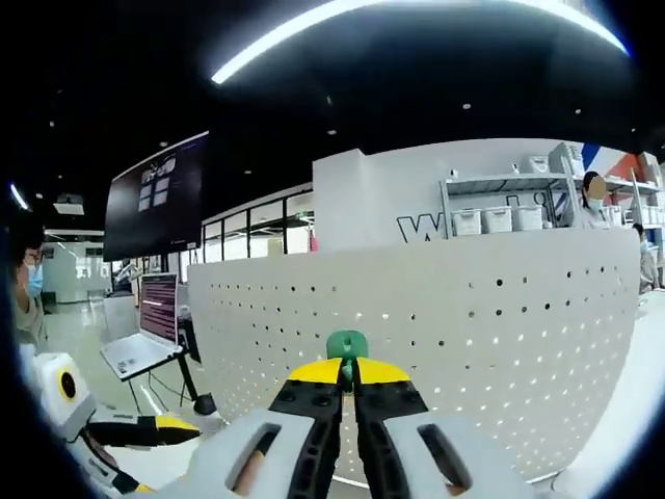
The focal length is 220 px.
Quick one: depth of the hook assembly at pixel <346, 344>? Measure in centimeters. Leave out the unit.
12.4
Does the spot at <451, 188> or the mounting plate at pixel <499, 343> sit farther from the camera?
spot at <451, 188>
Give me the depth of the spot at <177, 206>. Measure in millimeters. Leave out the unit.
472
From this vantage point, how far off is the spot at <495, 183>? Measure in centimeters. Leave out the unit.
182.5
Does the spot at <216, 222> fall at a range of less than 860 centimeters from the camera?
yes
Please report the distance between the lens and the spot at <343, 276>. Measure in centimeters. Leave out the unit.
21.1
